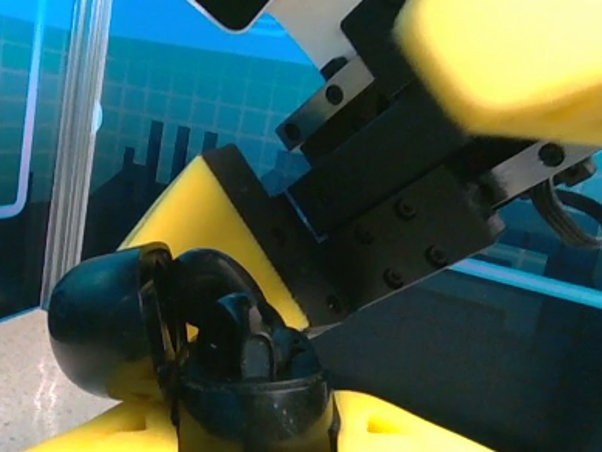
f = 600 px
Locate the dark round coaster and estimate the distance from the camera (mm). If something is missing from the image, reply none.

none

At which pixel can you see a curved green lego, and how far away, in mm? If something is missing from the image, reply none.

none

Please report the distance between the lens and the spot at x=494, y=101. Use mm. A rough figure will do. Just the number.

63

Point to an open black charging case, then give the depth in mm. If something is missing from the image, reply none.

x=240, y=428, 72 mm

Say the depth of the spot at x=536, y=418. Use mm. A rough figure will do. Just the number.

713

